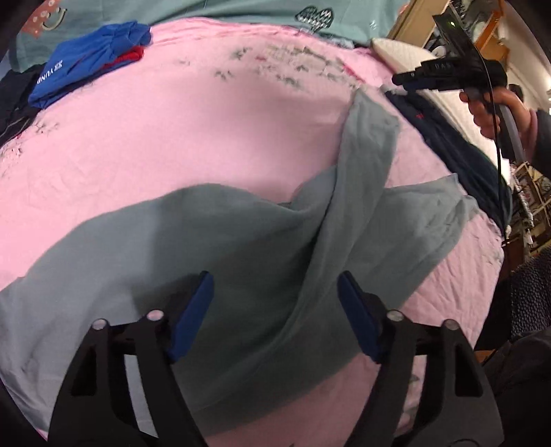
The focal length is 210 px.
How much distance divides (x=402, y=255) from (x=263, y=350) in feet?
0.51

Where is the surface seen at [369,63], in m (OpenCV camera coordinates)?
(0.310, -0.514, 0.505)

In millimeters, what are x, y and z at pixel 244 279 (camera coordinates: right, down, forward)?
(-20, 39, 134)

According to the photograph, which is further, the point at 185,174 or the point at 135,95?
the point at 135,95

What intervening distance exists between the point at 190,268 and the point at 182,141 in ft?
0.41

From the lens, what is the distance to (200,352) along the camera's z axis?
0.11m

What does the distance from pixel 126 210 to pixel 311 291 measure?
146mm

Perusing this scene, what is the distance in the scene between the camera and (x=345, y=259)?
15.8cm

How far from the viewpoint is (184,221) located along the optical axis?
0.443 ft

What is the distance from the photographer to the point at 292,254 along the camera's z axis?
0.480ft

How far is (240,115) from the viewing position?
215mm

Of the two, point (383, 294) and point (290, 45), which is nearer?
point (383, 294)

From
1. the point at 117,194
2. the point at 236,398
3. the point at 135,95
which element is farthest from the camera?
the point at 135,95

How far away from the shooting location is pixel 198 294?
0.09 metres

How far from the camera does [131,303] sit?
10.6cm

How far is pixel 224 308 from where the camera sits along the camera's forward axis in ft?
0.40

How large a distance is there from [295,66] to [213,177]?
293 millimetres

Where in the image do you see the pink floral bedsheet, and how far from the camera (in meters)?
(172,137), 0.180 meters
